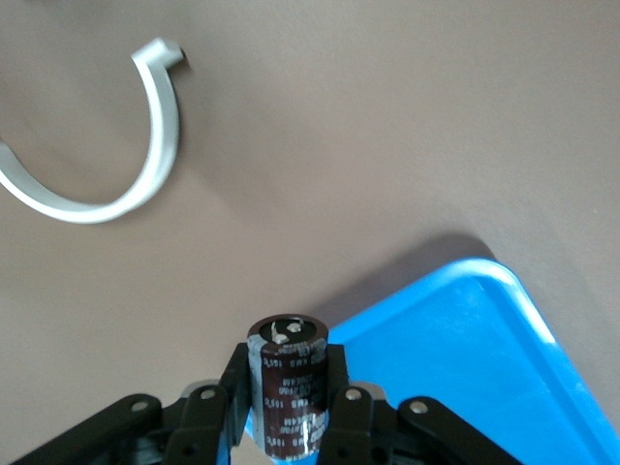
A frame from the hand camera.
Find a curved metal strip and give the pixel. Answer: [167, 126]
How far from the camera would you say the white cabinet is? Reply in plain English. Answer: I don't see the white cabinet anywhere in the frame.
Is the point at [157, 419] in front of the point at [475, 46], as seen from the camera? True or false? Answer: True
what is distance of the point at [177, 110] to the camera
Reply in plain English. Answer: The estimated depth of the point at [177, 110] from the camera is 28.5 centimeters.
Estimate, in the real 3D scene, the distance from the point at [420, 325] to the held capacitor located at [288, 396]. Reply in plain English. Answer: The distance of the point at [420, 325] from the held capacitor located at [288, 396] is about 21.0 centimeters.
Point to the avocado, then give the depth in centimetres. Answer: I don't see any avocado in this image.
